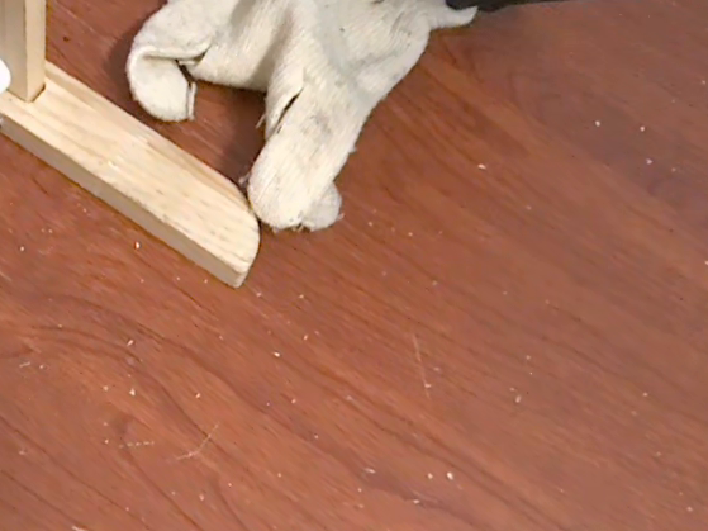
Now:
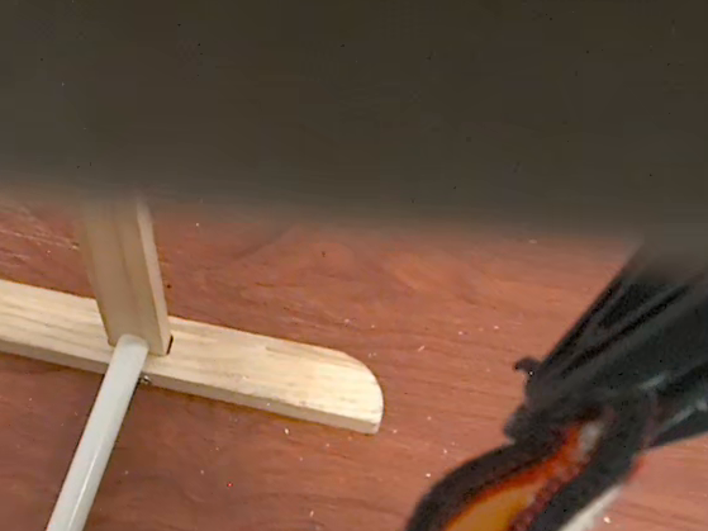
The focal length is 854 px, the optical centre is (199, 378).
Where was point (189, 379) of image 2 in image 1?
[46, 140]
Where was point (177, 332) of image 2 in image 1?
[52, 83]
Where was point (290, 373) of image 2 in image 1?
[164, 180]
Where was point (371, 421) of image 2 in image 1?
[236, 269]
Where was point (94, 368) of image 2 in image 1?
out of view
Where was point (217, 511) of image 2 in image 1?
[21, 296]
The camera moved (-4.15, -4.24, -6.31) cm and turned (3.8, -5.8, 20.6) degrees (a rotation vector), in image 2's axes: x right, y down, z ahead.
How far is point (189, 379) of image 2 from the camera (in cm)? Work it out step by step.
Same point in image 1: (46, 140)
Lens distortion: small, but non-square pixels can throw off triangulation
Depth by eye: about 38.5 cm
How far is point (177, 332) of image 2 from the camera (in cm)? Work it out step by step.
Same point in image 1: (52, 83)
Lens distortion: small, but non-square pixels can throw off triangulation
Depth by eye: about 39.6 cm
